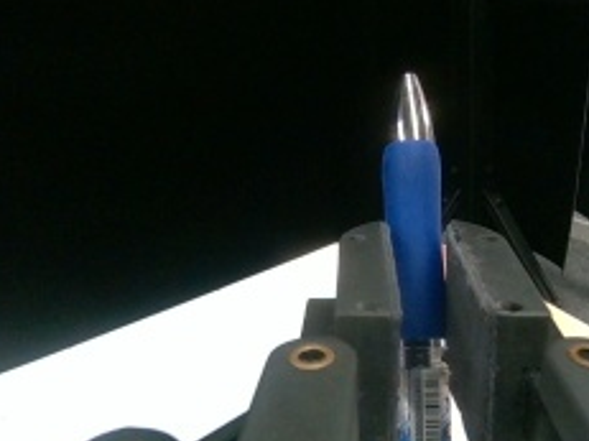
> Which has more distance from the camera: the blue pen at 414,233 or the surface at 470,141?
the surface at 470,141
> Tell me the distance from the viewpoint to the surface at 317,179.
approximately 121.6 centimetres
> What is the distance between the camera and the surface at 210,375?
approximately 40.1 centimetres
